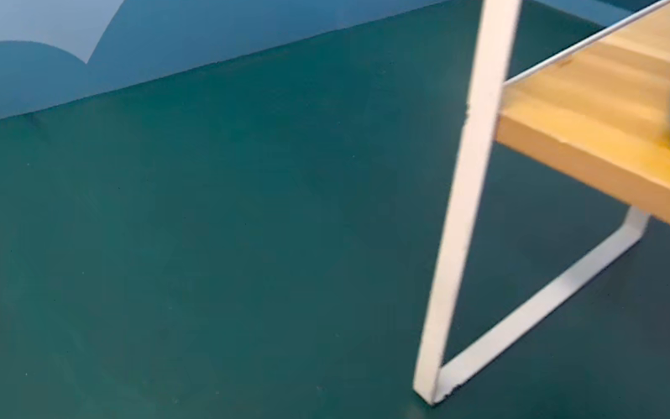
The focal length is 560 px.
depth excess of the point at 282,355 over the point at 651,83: 95mm.
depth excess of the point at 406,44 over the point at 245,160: 209mm.
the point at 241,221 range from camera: 434mm.
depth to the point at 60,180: 457mm.
